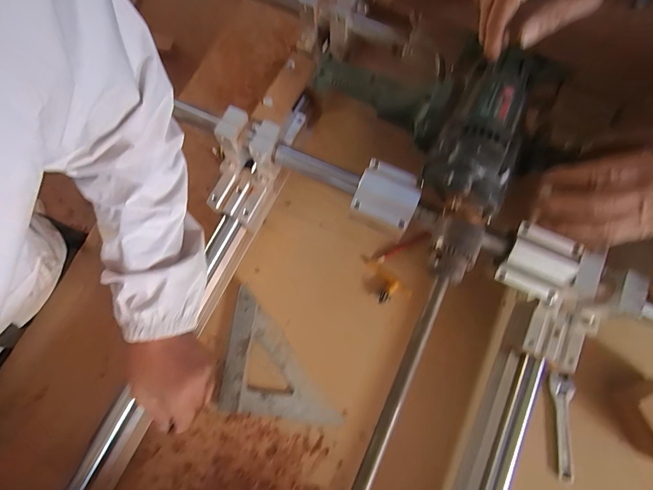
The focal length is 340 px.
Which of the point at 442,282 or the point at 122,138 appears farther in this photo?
the point at 442,282

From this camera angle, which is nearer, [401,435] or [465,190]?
[465,190]

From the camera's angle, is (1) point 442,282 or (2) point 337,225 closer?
(1) point 442,282

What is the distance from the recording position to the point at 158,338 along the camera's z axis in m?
0.39

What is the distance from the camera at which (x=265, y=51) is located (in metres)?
0.61

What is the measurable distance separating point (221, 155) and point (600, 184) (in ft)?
1.67

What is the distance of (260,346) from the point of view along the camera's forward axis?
503mm

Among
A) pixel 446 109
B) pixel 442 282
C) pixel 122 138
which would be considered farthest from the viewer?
pixel 446 109

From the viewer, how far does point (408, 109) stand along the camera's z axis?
1.321 ft

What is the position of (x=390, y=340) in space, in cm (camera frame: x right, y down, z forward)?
(9.8, 14.5, 52.0)

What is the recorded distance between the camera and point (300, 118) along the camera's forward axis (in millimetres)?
499

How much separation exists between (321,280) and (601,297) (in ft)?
1.20

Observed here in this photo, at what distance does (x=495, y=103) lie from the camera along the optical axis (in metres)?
0.37

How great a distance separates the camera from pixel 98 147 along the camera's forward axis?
11.41 inches

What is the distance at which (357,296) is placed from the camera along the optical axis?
54.4 centimetres

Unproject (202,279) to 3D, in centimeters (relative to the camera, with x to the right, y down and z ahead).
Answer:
(-15.3, 4.3, 42.2)

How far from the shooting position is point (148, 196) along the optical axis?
0.35m

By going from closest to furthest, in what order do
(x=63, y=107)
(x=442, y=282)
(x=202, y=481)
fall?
(x=63, y=107)
(x=442, y=282)
(x=202, y=481)

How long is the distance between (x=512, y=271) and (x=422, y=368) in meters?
0.33

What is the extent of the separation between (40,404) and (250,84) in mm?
589

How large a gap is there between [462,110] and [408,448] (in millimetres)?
553

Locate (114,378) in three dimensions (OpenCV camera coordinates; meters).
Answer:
(-0.316, 0.199, 0.510)

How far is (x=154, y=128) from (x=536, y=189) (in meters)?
0.39
